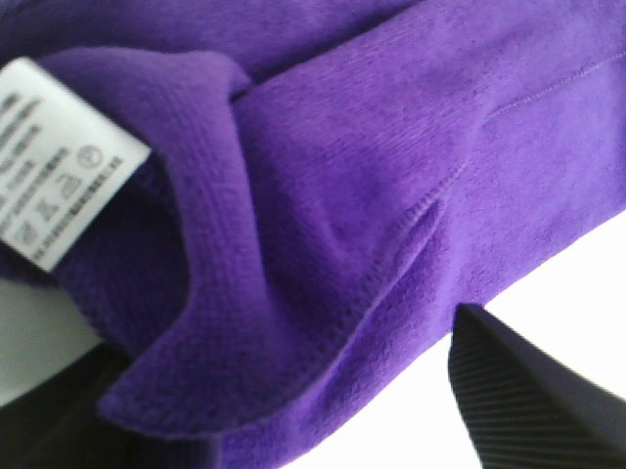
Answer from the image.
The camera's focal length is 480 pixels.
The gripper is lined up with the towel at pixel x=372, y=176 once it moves 16 mm right and 37 mm up.
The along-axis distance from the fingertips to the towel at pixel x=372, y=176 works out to 18 mm.
